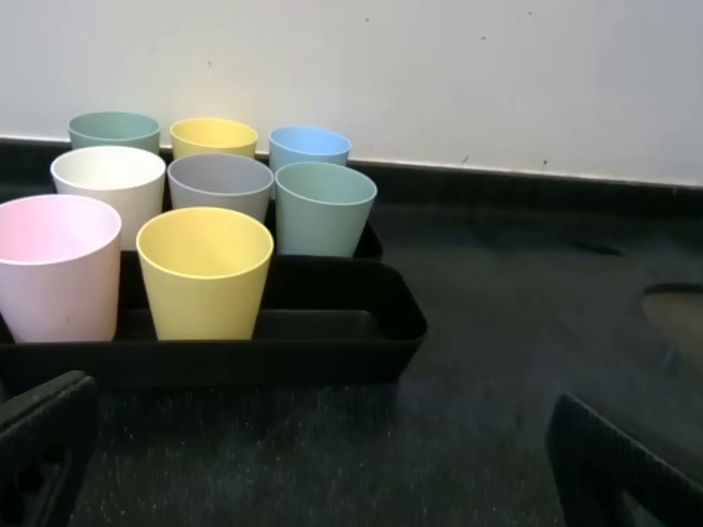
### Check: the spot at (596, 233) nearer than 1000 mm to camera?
yes

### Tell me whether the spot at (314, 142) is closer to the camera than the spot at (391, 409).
no

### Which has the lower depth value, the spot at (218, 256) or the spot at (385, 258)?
the spot at (218, 256)

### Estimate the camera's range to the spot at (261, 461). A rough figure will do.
~245 mm

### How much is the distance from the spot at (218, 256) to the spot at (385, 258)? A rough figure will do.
~196 mm

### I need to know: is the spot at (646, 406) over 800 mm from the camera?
no

